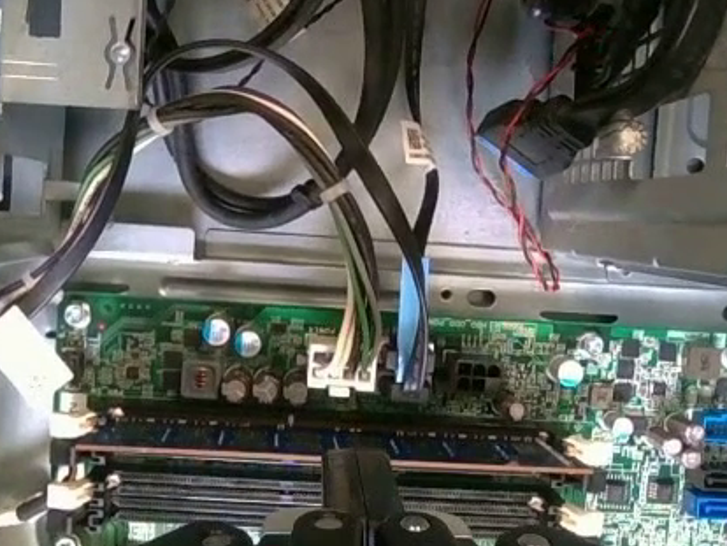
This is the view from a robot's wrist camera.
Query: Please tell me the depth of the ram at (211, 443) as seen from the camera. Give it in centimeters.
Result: approx. 19 centimeters
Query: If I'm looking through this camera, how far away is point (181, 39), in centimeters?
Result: approx. 21 centimeters
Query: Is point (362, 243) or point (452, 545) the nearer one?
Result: point (452, 545)
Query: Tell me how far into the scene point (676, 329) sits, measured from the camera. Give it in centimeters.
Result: approx. 23 centimeters
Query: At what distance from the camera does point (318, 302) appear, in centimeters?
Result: approx. 22 centimeters
